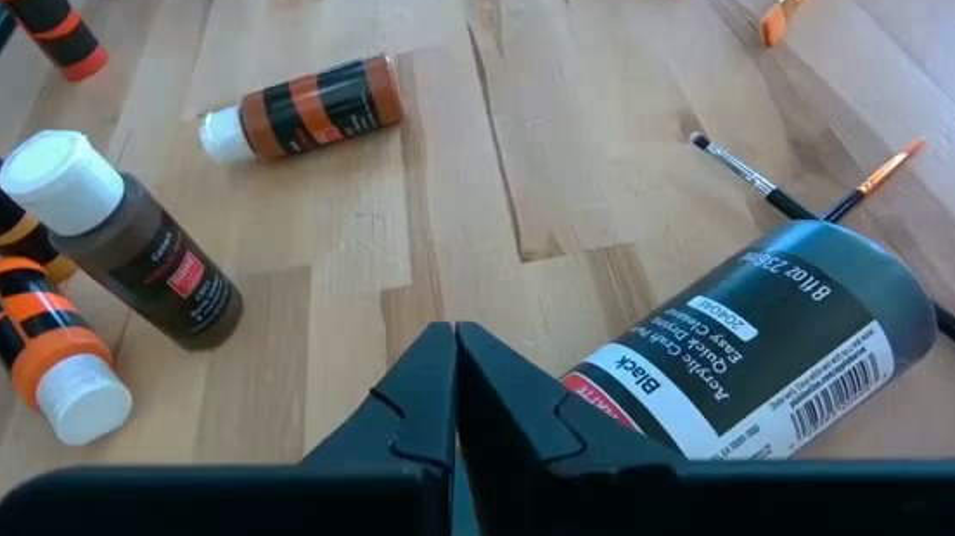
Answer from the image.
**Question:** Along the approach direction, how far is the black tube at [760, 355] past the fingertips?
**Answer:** Looks like 2 centimeters.

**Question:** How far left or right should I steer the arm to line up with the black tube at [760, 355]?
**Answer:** About 7 centimeters right.

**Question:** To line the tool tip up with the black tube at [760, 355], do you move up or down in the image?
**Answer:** Down, in its own frame.

